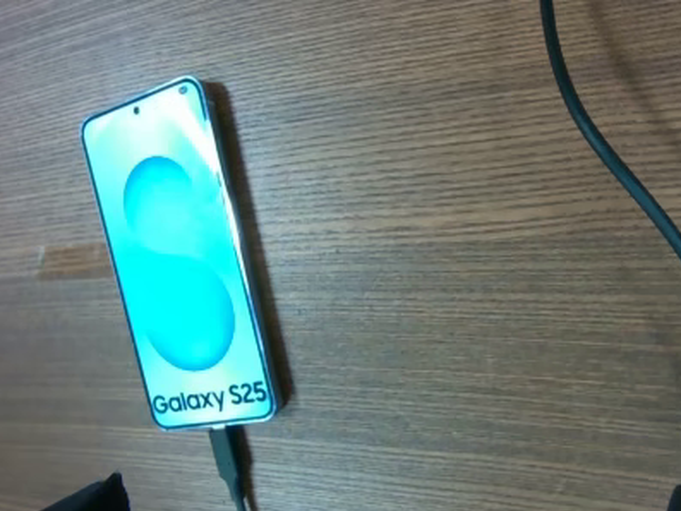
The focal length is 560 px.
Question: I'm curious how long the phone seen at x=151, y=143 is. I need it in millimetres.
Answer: around 145 millimetres

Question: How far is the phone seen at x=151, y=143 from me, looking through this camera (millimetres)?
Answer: around 236 millimetres

